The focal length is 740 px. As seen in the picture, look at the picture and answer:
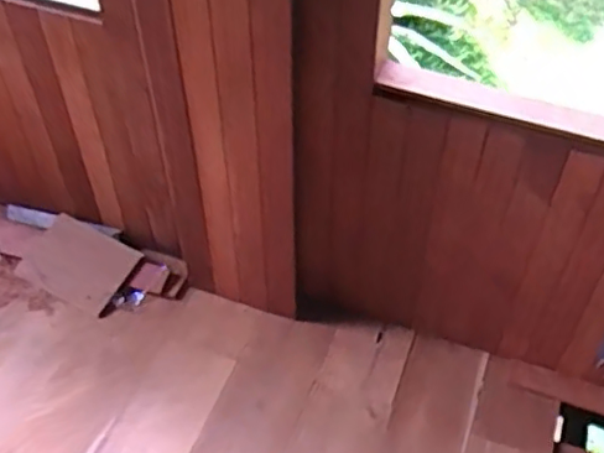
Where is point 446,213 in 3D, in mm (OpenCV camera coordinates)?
(265, -24, 1345)

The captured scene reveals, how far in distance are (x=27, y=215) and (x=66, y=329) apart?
0.975 feet

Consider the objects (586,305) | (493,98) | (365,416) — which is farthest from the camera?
(365,416)

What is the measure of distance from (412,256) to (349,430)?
1.199 ft

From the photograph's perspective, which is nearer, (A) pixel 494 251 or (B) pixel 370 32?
(B) pixel 370 32

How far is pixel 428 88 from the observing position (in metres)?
1.165

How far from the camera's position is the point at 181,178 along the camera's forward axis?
1586 millimetres

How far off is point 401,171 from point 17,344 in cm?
84.7

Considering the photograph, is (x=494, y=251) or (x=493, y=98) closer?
(x=493, y=98)

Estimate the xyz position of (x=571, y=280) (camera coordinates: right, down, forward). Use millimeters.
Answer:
(492, 98, 1315)

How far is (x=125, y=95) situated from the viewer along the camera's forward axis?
143.3 cm

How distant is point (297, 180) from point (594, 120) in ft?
1.886

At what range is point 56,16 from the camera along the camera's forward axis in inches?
49.08

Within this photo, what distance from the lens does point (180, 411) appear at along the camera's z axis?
1.470 m

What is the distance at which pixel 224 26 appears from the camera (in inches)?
51.61

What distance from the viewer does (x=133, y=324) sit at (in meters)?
1.582

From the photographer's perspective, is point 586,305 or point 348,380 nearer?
point 586,305

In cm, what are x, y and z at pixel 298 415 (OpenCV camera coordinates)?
(-0.4, 37.2, 147.2)

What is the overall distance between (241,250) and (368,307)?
29.0cm

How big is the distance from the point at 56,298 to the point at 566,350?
3.472ft

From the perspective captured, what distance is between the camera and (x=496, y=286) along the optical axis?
1428 mm

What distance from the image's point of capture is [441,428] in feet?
4.815

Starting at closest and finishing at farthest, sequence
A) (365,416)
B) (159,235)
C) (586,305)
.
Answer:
1. (586,305)
2. (365,416)
3. (159,235)
